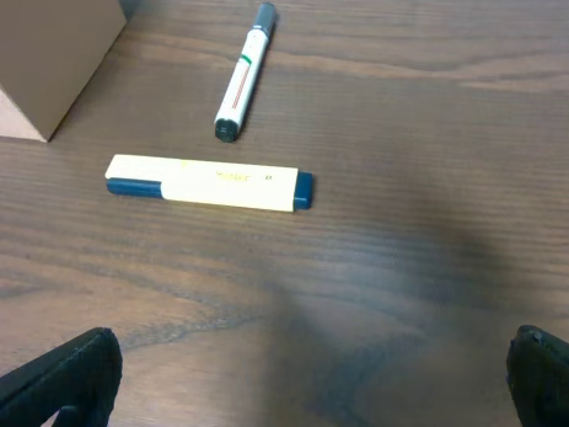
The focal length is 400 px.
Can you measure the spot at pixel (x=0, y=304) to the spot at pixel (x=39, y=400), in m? approx 0.170 m
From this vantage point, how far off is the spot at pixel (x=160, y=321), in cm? It's 19.8 cm away.
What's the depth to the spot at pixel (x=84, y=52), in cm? About 28.9 cm.
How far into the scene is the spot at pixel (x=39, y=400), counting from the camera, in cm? Its depth is about 7.2 cm.
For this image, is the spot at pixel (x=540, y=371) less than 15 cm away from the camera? Yes.
